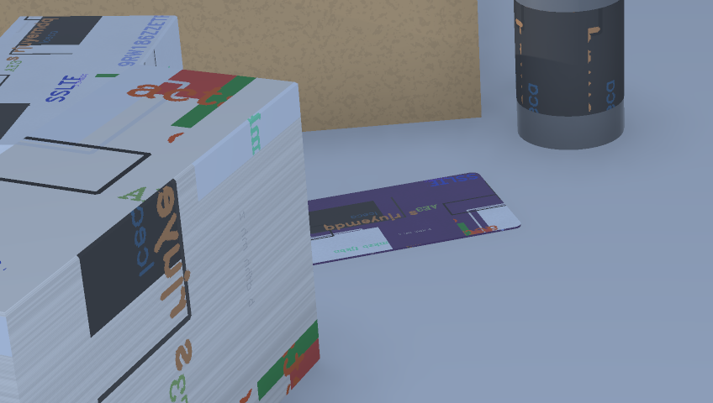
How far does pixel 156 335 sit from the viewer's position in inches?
20.01

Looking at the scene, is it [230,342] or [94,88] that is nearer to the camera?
[230,342]

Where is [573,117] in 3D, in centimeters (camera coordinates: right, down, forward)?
(8.9, -3.5, 74.8)

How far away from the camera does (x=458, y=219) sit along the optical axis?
700 mm

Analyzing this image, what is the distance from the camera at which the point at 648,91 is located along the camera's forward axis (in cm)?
80.7

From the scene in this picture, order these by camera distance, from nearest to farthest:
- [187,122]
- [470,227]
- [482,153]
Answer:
1. [187,122]
2. [470,227]
3. [482,153]

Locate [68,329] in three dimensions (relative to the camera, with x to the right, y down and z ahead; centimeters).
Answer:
(-7.3, 3.3, 46.7)

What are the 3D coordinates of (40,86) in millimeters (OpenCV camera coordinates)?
(-111, -41, 645)

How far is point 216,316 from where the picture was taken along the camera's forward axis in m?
0.539

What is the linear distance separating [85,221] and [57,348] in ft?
0.128

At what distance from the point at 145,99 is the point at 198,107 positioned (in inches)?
0.76

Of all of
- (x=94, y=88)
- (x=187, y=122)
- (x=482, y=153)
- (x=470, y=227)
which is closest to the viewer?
(x=187, y=122)

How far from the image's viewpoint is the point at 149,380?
0.508 m

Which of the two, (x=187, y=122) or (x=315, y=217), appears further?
(x=315, y=217)

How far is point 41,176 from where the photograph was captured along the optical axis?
0.514m

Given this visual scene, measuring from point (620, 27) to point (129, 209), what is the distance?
31.3 centimetres

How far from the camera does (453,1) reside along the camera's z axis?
769mm

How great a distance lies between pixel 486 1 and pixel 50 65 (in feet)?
1.065

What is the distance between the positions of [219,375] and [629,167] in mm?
251

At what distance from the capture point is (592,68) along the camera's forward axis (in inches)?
29.15

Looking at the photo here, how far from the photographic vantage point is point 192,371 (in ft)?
1.738

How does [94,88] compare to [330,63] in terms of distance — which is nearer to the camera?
[94,88]

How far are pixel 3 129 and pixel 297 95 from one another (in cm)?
10.8
